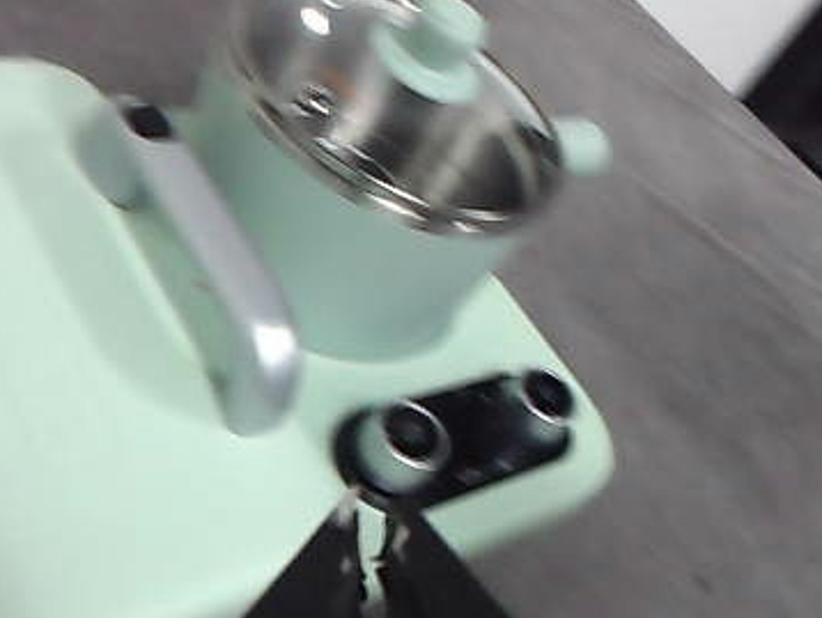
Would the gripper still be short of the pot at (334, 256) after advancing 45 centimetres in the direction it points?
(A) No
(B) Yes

A

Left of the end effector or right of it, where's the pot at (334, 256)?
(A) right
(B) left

B

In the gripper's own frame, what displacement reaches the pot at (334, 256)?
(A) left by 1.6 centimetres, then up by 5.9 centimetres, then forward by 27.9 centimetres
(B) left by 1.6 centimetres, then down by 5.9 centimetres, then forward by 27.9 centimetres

B

